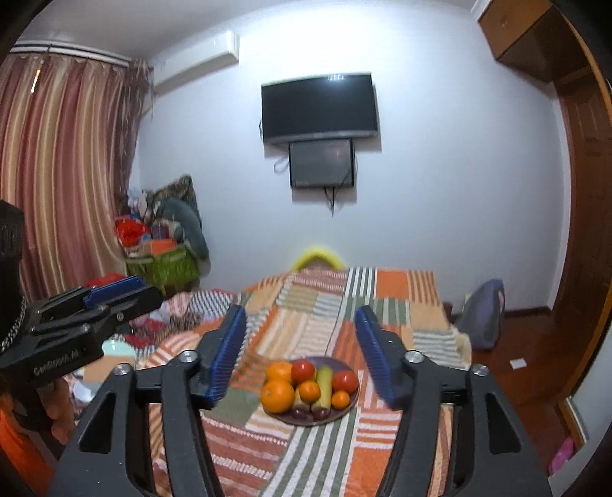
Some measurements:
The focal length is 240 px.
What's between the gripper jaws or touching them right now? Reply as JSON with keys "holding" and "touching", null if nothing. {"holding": null, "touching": null}
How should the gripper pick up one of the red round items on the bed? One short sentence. Close the jaws gently around its sides so it doesn't get squashed or roll away.
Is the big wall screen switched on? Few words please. No, it's dark.
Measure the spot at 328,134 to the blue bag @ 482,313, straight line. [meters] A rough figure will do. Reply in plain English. It's about 1.5 meters.
